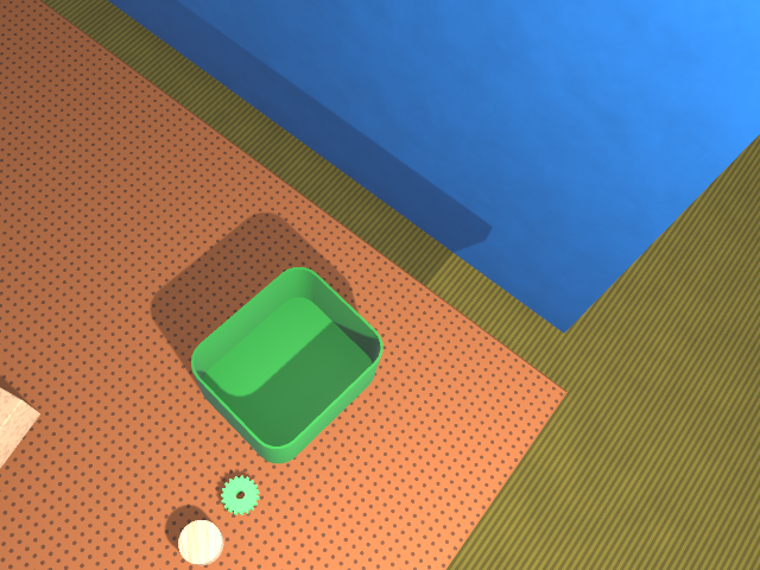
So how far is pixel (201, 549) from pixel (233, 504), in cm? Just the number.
4.4
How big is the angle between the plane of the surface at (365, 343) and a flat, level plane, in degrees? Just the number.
89
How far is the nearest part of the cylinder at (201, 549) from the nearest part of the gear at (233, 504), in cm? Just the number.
1.5
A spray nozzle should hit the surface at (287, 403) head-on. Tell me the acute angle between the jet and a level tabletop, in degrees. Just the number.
90
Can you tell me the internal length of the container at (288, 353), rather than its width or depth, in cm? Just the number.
12.8
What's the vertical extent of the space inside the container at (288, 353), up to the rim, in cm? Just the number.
6.5
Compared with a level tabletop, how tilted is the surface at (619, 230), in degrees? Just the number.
90
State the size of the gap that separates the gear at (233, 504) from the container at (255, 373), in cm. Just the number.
2.0
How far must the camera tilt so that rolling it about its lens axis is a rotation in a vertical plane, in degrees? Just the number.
67
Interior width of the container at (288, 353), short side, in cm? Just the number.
10.7
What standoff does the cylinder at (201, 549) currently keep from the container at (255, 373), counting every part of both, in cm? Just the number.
6.6
